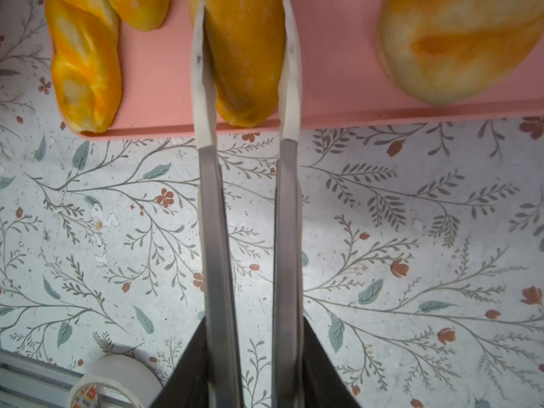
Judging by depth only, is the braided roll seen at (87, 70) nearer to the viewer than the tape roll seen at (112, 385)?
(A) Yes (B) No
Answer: A
